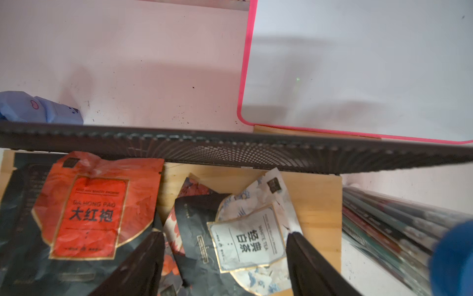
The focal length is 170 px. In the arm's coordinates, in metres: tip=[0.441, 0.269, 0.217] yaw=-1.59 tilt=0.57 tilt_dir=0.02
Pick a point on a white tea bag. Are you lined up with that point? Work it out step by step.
White tea bag: pixel (250, 240)
Where the gripper would land: (232, 229)
Error right in the picture ≈ 0.013 m
Error up in the picture ≈ -0.007 m
Picture right, in the arm's axes = (cos(yaw), sin(yaw)) = (cos(-1.59), sin(-1.59)) = (-0.019, -1.000)
Picture up, in the arm's axes = (-sin(yaw), cos(yaw)) = (1.000, -0.019)
Move = error right * picture right + error up * picture up = 0.013 * (-0.019, -1.000) + (-0.007) * (1.000, -0.019) = (-0.007, -0.013) m
Target = tip + move = (0.441, 0.269) + (-0.007, -0.013) = (0.434, 0.256) m
Length of the move = sqrt((-0.007)^2 + (-0.013)^2) = 0.015 m
Lined up (within 0.02 m)? 0.015 < 0.02, so yes
